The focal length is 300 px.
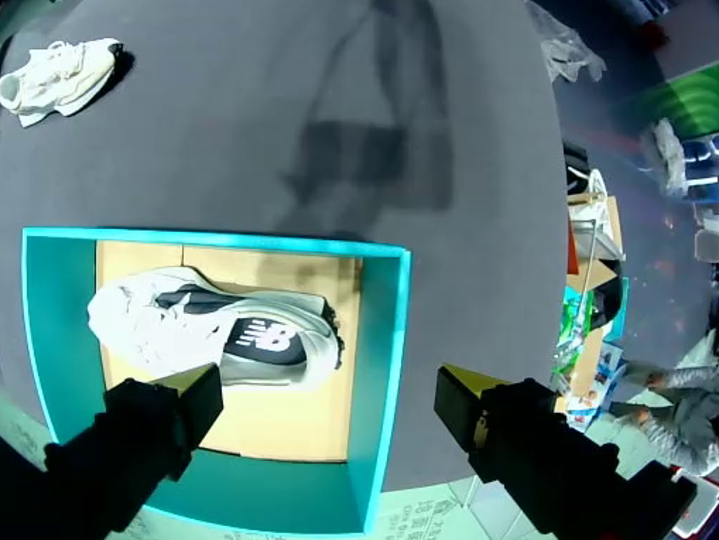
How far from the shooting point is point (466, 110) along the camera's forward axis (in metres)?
0.358

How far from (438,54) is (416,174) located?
205 mm

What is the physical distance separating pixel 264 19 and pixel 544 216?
0.511 m

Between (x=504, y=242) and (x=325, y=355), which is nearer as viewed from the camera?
(x=325, y=355)

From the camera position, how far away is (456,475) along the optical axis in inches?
15.63

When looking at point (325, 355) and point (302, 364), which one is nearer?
point (325, 355)

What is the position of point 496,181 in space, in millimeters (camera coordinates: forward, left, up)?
(371, -191, 120)

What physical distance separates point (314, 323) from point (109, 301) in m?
0.225

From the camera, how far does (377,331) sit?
26.0 cm

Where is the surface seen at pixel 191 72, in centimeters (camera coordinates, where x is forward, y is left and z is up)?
(29.2, 22.4, 26.7)

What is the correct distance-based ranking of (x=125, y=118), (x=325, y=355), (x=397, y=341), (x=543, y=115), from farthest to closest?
1. (x=543, y=115)
2. (x=125, y=118)
3. (x=325, y=355)
4. (x=397, y=341)

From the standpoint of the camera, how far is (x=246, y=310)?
0.789 feet

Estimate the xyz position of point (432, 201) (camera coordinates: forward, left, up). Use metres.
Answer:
(0.357, -0.092, 0.084)

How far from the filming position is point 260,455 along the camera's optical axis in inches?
13.07

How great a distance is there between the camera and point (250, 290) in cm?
32.5

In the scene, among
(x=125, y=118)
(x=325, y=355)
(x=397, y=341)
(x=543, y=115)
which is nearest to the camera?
(x=397, y=341)

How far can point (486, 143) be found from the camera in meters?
0.366

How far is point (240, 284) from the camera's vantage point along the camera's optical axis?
1.059ft

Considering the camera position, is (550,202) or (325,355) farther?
(550,202)

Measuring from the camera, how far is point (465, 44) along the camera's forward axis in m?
0.352

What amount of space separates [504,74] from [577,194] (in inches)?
28.66

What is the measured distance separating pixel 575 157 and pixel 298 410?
115.8 centimetres

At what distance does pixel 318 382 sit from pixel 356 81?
0.354 metres
